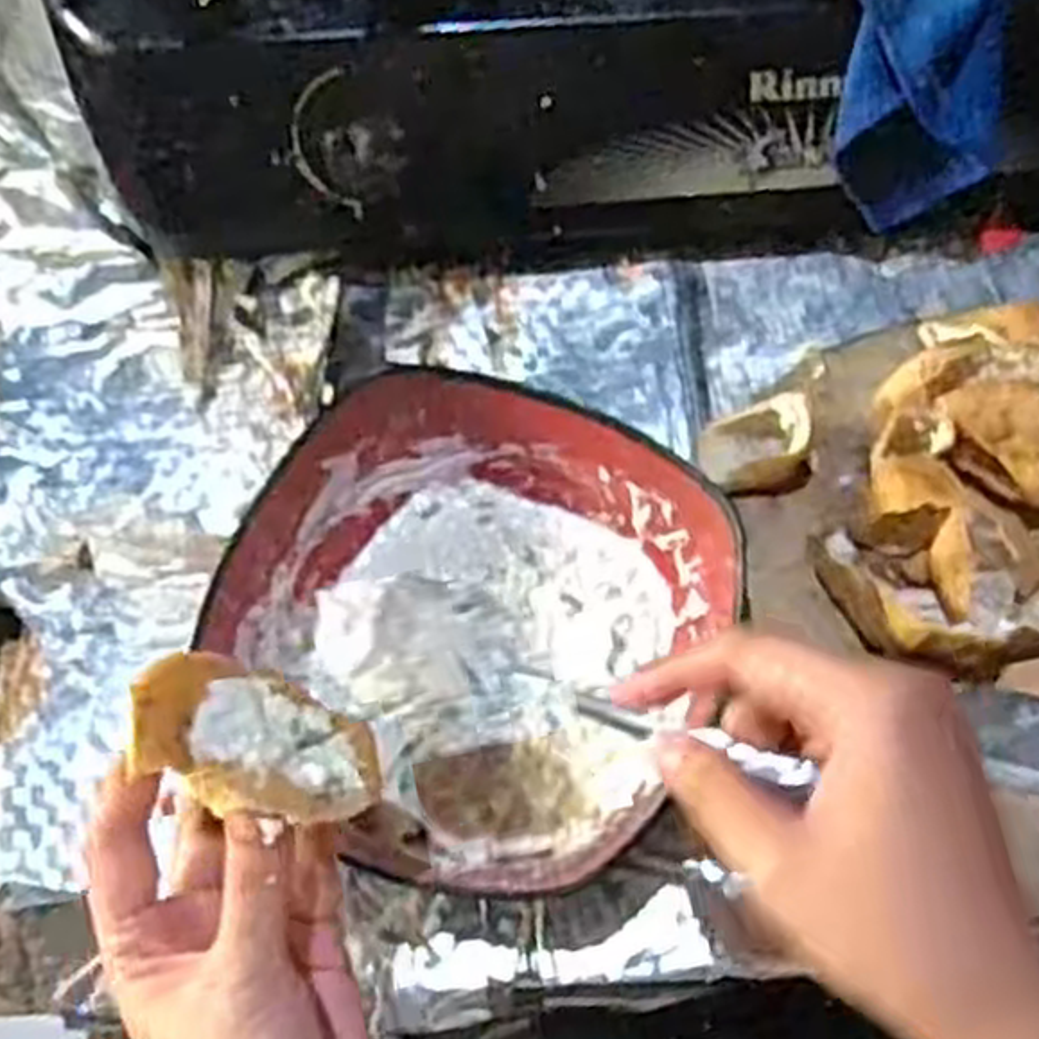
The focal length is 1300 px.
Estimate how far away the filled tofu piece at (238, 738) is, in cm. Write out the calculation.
Edge pixels: (129, 705), (379, 797)
Physical size: about 7.6 cm
Apparent size = sqrt((379 - 129)^2 + (797 - 705)^2) = 266 px
Distance from the camera = focal length * physical size / apparent size = 1300 * 7.6 / 266 = 37.1 cm
